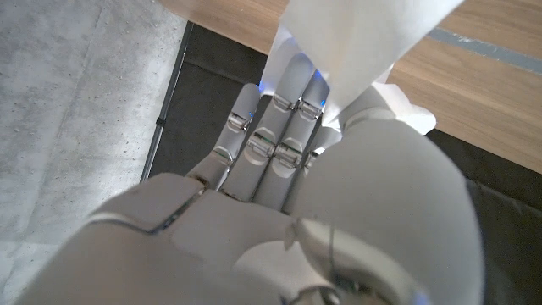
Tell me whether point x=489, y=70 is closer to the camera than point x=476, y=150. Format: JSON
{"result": true}
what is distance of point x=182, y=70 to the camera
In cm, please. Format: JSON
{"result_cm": 64.7}
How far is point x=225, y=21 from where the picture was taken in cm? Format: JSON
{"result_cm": 47.4}
